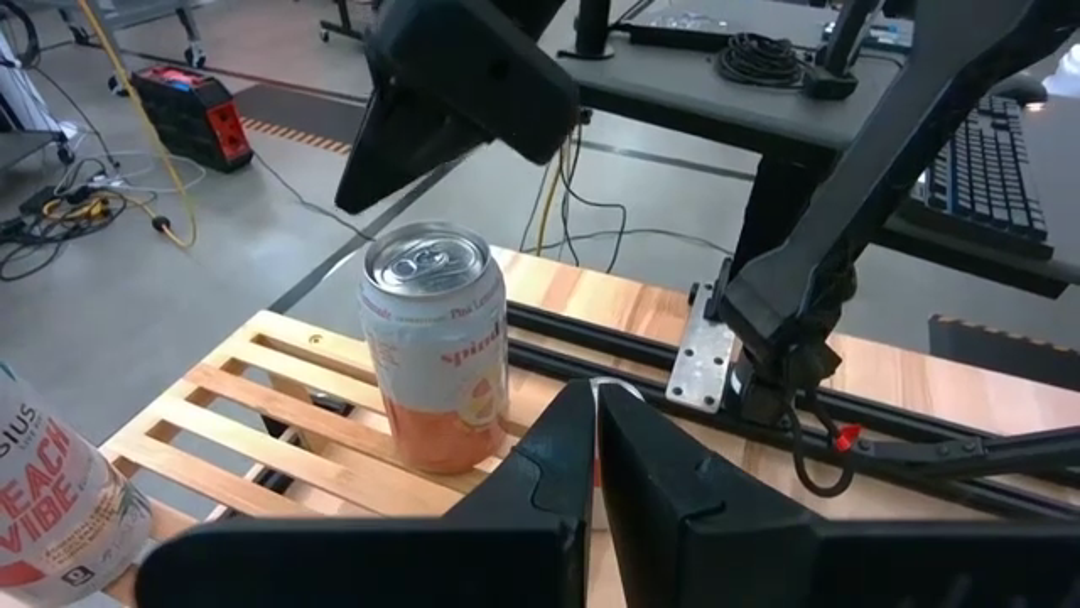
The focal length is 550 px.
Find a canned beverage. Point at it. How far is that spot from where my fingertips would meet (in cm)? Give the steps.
Where the fingertips would meet: at (595, 404), depth ~ 11.0 cm
Canned beverage: at (432, 287), depth ~ 22.9 cm
Forward = object depth - fingertip depth = 22.9 - 11.0 = 11.9 cm
Right of the fingertips ~ -5.7 cm
Down from the fingertips ~ -2.8 cm
Total distance = sqrt(forward**2 + right**2 + down**2) = sqrt(11.9**2 + (-5.7)**2 + (-2.8)**2) = 13.5 cm
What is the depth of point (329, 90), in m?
3.347
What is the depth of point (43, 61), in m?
3.590
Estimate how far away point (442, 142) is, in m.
0.227
